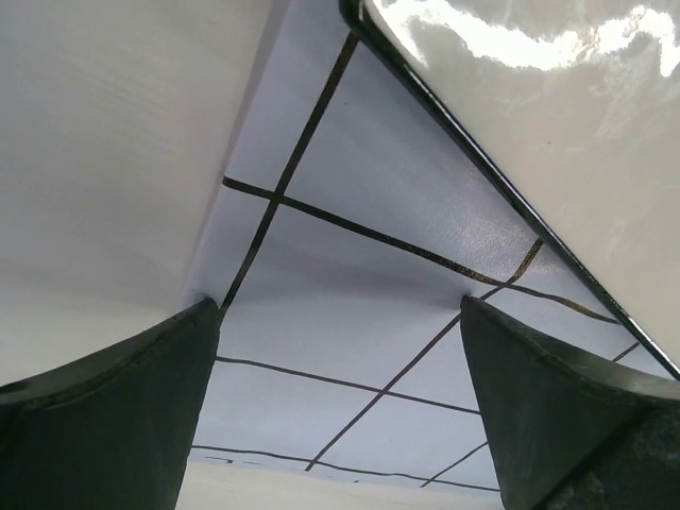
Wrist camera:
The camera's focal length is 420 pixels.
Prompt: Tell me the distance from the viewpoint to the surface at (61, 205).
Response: approx. 11.8 centimetres

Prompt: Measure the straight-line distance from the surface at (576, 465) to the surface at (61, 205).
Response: approx. 14.2 centimetres

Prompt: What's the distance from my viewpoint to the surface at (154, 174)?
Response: approx. 10.9 centimetres

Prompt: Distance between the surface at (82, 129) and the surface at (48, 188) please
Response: approx. 2.5 centimetres

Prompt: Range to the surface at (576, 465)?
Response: approx. 7.6 centimetres

